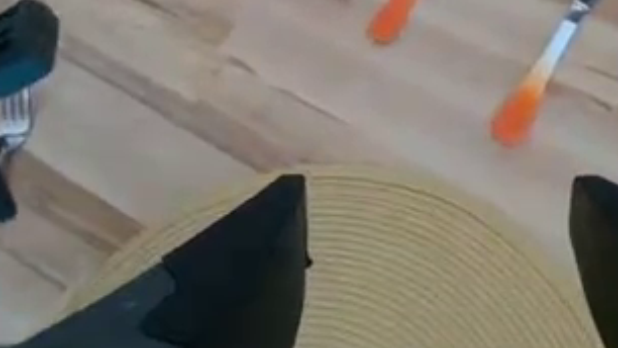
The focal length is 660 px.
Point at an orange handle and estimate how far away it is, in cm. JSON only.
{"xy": [518, 112], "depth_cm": 43.9}
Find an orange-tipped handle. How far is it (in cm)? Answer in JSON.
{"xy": [386, 25], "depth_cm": 47.9}
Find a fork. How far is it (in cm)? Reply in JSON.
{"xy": [15, 124], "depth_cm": 47.7}
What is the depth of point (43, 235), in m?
0.44
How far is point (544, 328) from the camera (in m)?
0.38
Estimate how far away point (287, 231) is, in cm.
8.8
